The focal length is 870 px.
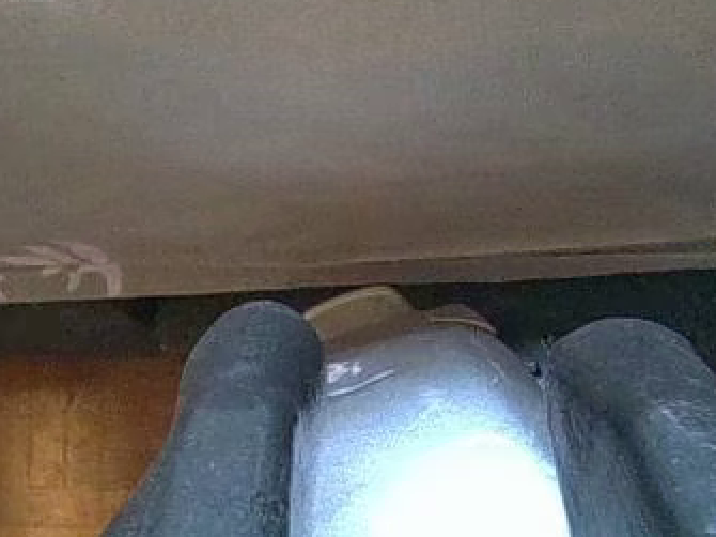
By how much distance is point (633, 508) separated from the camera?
69 millimetres

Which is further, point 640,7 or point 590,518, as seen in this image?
point 640,7

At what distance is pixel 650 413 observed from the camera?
0.237 ft

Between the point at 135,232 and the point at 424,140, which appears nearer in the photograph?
the point at 424,140

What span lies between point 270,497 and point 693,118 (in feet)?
0.495

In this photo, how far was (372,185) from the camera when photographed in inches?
8.28

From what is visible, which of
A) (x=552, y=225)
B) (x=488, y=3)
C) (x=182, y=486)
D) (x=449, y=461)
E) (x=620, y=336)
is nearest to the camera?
(x=182, y=486)

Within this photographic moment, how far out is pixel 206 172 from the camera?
0.203 metres

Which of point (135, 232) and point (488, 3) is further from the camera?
point (135, 232)

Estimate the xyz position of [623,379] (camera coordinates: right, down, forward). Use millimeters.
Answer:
(24, 10, 79)

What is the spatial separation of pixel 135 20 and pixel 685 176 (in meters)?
0.132

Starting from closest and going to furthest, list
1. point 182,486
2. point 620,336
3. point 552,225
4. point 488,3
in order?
point 182,486
point 620,336
point 488,3
point 552,225

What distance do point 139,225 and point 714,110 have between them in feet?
0.477

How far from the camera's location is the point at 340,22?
15.6cm

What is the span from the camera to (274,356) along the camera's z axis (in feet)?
0.274

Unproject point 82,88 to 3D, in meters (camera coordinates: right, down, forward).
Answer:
(-0.055, -0.035, 0.173)

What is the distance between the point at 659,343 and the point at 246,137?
12.2 centimetres

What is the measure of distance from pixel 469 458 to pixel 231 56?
0.088 m

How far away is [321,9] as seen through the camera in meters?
0.153

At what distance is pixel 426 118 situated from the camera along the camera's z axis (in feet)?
0.595

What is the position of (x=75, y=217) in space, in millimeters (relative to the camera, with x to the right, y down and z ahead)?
(-74, -13, 228)

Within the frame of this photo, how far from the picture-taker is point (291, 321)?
9.6 centimetres
